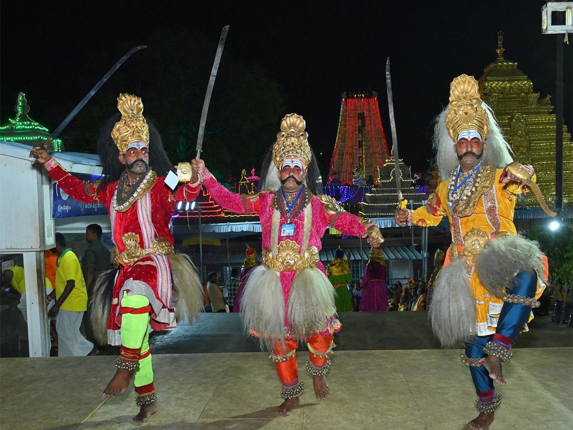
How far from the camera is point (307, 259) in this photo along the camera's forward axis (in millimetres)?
3990

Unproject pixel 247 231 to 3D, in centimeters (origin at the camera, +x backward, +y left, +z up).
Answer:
(-1769, 126, -52)

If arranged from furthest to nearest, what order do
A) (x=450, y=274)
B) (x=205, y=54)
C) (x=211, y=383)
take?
(x=205, y=54)
(x=211, y=383)
(x=450, y=274)

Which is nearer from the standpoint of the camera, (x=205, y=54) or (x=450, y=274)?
(x=450, y=274)

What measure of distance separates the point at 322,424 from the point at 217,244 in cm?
1401

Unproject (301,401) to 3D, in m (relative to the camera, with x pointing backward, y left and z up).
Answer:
(-4.11, -0.11, -1.41)

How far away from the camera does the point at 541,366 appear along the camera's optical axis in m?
4.74

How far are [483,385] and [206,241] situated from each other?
47.4 feet

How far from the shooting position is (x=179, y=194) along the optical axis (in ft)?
13.6

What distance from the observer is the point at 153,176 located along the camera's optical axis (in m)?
4.08

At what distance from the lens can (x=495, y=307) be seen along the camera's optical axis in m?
3.52

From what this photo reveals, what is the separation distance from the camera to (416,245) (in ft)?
61.9

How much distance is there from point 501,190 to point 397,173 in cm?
79

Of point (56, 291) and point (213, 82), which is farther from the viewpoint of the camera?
point (56, 291)

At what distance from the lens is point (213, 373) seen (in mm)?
4746

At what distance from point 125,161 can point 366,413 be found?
8.42ft

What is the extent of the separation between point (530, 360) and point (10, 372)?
15.3 ft

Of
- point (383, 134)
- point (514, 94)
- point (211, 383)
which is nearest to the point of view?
point (211, 383)

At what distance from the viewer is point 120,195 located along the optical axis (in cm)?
406

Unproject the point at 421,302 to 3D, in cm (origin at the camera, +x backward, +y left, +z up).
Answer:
(-941, -233, -151)

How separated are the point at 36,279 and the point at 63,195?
3.01ft

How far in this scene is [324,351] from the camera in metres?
4.05

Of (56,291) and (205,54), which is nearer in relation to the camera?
(56,291)
